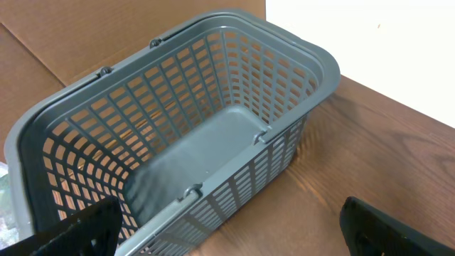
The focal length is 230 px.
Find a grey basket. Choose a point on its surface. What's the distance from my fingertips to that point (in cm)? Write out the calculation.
Where the fingertips would meet: pixel (226, 210), depth ≈ 9.5 cm
Grey basket: pixel (169, 134), depth ≈ 54.7 cm
Ahead = object depth - fingertip depth = 54.7 - 9.5 = 45.2 cm
Right of the fingertips ≈ -14.0 cm
Down from the fingertips ≈ -2.0 cm
Distance = √(ahead² + right² + down²) = √(45.2² + (-14.0)² + (-2.0)²) = 47.4 cm
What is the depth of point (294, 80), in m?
0.393
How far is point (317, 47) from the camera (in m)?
0.339
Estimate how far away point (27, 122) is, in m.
0.327
